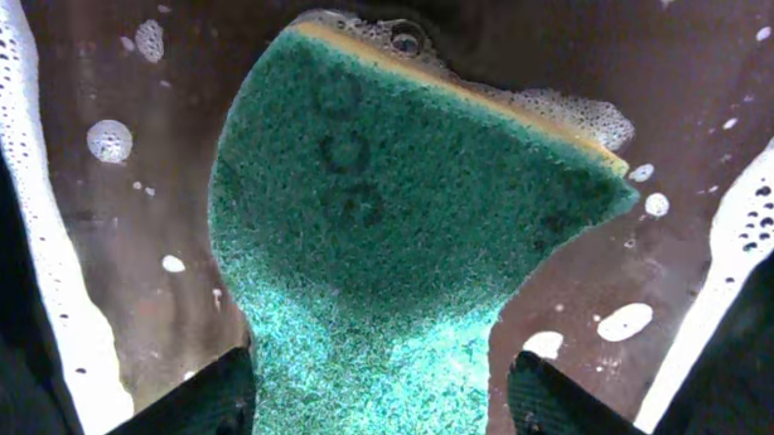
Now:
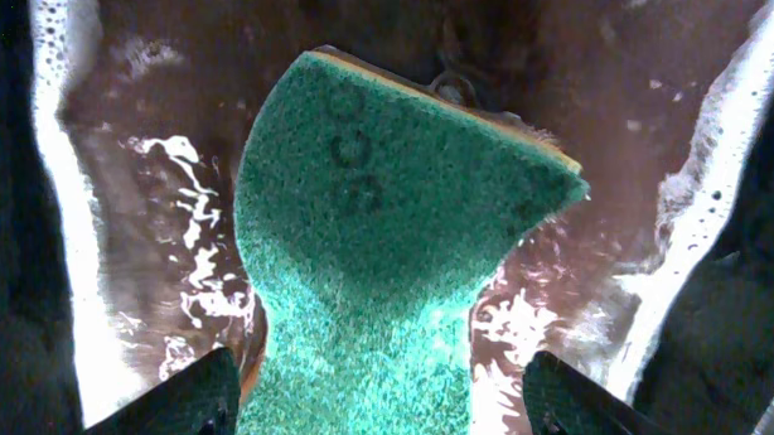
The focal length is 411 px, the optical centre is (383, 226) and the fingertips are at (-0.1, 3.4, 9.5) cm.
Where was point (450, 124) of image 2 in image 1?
[468, 122]
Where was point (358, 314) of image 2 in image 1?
[355, 332]
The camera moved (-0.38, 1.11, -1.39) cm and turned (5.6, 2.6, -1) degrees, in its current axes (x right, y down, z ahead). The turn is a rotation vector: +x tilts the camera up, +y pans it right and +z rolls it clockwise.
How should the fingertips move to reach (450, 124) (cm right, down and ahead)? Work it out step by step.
Same point in image 1: (468, 122)
Lens distortion: small
Without the rotation = (468, 122) rotated by (-5.6, -2.6, 1) degrees = (449, 166)
Shift in y = 166 - 124 = 42 px
Pixels from centre = 166 - 226 = -60 px
Depth = (focal length · move down - pixels from centre · move ahead) / shift = (411 · 1.11 - (-60) · (-1.39)) / 42 = (456.21 - 83.4) / 42 = 372.81 / 42 = 8.9 cm
Right of the camera = (x - centre x) · depth / focal length = (450 - 383) · 8.9 / 411 = 1.5 cm
Down from the camera = (y - centre y) · depth / focal length = (124 - 226) · 8.9 / 411 = -2.2 cm
Offset = (right, down, depth) - fingertips = (1.5, -2.2, 8.9) - (-0.1, 3.4, 9.5) = (1.6, -5.6, -0.6) cm
Is that point where the fingertips would close? no
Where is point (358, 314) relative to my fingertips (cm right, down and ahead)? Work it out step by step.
Same point in image 1: (355, 332)
Lens distortion: small
Without the rotation = (355, 332) rotated by (-5.6, -2.6, 1) degrees = (333, 376)
Shift in y = 376 - 314 = 62 px
Pixels from centre = 376 - 226 = 150 px
Depth = (focal length · move down - pixels from centre · move ahead) / shift = (411 · 1.11 - 150 · (-1.39)) / 62 = (456.21 - (-208.5)) / 62 = 664.71 / 62 = 10.7 cm
Right of the camera = (x - centre x) · depth / focal length = (358 - 383) · 10.7 / 411 = -0.7 cm
Down from the camera = (y - centre y) · depth / focal length = (314 - 226) · 10.7 / 411 = 2.3 cm
Offset = (right, down, depth) - fingertips = (-0.7, 2.3, 10.7) - (-0.1, 3.4, 9.5) = (-0.6, -1.1, 1.2) cm
Is that point where the fingertips would close? no
